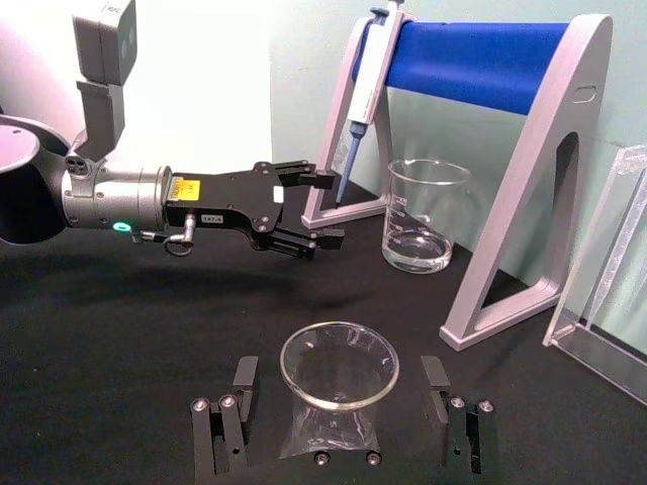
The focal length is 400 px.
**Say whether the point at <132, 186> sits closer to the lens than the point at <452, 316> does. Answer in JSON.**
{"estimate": true}

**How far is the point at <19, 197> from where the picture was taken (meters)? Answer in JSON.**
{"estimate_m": 0.297}

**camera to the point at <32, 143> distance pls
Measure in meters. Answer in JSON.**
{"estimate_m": 0.298}

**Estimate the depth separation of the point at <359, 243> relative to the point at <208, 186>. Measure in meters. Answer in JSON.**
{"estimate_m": 0.201}

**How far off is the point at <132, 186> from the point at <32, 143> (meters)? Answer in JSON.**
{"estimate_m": 0.077}

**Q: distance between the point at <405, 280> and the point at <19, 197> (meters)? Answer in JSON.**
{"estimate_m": 0.373}

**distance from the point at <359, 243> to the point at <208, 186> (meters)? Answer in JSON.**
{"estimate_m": 0.254}

